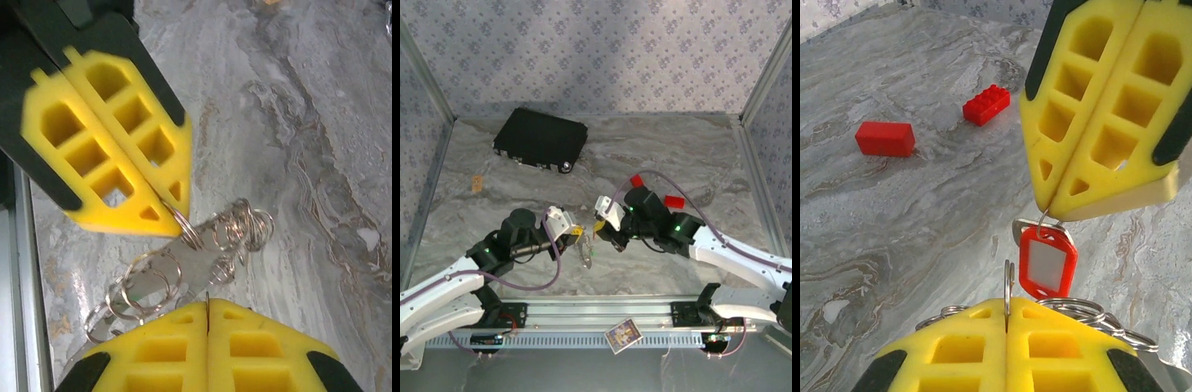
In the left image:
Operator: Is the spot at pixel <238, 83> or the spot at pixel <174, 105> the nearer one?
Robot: The spot at pixel <174, 105>.
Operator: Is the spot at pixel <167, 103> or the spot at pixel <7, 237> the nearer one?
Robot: The spot at pixel <167, 103>.
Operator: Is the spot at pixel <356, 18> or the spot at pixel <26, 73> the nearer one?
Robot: The spot at pixel <26, 73>.
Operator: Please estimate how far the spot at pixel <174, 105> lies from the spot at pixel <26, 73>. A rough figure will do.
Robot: 0.04 m.
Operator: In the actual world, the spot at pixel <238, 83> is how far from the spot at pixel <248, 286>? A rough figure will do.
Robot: 0.25 m.
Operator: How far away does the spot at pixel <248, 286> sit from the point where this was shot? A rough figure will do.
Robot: 0.27 m.
